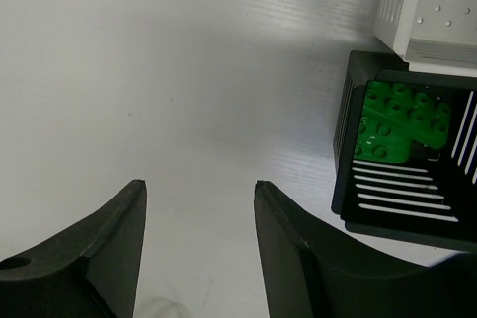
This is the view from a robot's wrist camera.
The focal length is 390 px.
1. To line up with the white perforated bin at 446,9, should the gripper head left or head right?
right
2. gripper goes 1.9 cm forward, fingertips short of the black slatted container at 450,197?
yes
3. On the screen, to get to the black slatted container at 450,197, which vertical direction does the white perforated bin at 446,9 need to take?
down
